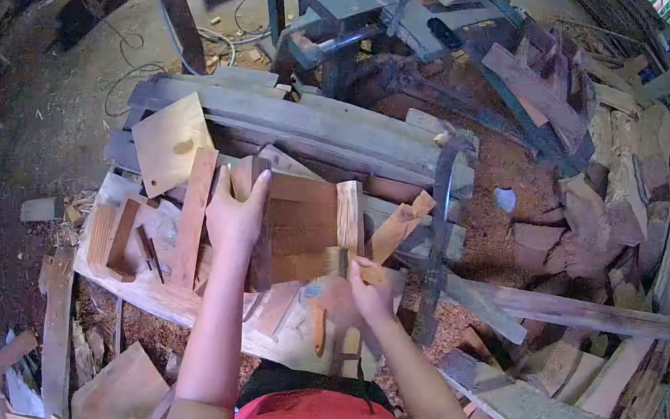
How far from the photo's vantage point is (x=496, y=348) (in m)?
1.134

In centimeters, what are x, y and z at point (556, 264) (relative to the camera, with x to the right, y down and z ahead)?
(116.3, 26.5, 118.5)

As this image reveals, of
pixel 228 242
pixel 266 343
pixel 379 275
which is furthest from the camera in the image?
pixel 266 343

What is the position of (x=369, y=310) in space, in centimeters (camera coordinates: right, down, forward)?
(5.4, 15.5, 43.0)

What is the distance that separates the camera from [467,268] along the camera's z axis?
4.379 ft

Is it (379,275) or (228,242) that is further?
(379,275)

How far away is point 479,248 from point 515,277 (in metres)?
0.256

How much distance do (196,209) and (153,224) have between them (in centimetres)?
15.5

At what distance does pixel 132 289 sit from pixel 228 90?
56.0cm

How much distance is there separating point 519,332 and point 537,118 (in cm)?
61.2

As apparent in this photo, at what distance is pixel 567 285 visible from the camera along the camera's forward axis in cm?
113.9

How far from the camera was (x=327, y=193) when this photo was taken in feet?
1.932

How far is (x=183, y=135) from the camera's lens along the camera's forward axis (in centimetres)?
58.7

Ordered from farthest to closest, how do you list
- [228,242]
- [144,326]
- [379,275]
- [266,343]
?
[144,326] → [266,343] → [379,275] → [228,242]

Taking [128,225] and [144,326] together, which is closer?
[128,225]

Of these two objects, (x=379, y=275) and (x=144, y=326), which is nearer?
(x=379, y=275)

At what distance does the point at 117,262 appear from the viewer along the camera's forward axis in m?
0.563

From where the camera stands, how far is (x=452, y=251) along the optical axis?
0.645 m

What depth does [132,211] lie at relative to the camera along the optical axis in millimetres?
598

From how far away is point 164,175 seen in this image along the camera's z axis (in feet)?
1.887

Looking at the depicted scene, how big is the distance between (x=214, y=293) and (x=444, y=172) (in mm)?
529

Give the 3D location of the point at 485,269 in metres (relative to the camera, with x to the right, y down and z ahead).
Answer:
(0.761, 0.290, 1.308)

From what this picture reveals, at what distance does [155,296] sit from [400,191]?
0.675 meters
